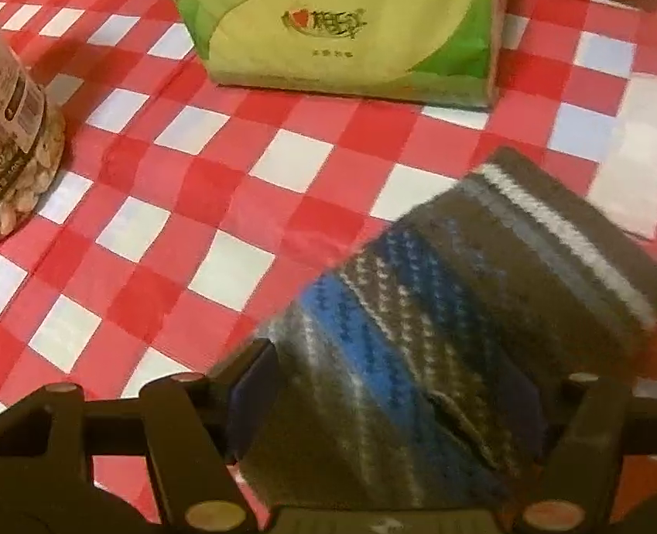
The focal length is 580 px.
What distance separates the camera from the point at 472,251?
0.180 meters

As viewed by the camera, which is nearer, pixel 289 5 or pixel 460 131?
pixel 289 5

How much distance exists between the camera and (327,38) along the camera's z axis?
0.214m

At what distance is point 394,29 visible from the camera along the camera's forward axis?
0.201m

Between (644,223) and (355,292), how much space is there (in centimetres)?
11.0

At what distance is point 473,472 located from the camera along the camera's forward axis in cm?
15.0

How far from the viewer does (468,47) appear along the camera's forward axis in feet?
0.645

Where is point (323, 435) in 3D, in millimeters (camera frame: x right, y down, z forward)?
(-2, 48, 160)

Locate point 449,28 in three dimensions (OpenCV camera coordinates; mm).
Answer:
(43, -85, 191)

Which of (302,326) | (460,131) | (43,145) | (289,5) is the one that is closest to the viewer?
(302,326)

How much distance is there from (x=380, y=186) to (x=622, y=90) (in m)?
0.120

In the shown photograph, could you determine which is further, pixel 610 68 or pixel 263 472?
pixel 610 68

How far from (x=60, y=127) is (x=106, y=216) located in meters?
0.066

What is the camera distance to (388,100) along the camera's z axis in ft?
0.800

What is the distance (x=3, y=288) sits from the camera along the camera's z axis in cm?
23.8

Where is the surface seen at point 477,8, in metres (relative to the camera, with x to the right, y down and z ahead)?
(0.050, -0.088, 0.179)

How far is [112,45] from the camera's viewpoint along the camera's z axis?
306 millimetres

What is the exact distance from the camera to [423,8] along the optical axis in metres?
0.187

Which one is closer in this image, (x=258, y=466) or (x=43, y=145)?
(x=258, y=466)

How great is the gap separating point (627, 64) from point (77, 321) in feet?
0.883

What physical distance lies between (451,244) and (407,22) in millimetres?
83

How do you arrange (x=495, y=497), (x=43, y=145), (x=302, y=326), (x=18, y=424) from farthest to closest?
(x=43, y=145) > (x=302, y=326) > (x=495, y=497) > (x=18, y=424)

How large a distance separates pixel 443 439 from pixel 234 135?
0.529ft
